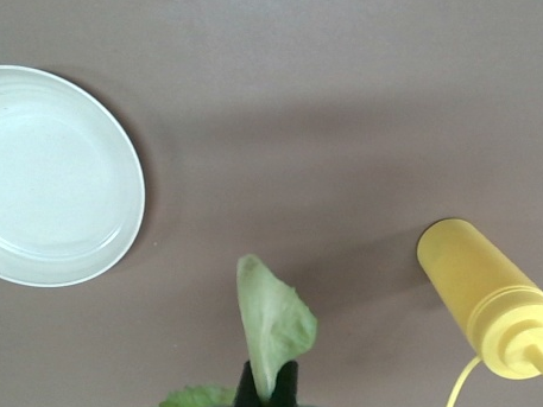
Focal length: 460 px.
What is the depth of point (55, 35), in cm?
37.7
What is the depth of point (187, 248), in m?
0.449
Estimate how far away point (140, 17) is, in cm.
37.5
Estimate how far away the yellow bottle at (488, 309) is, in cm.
34.0
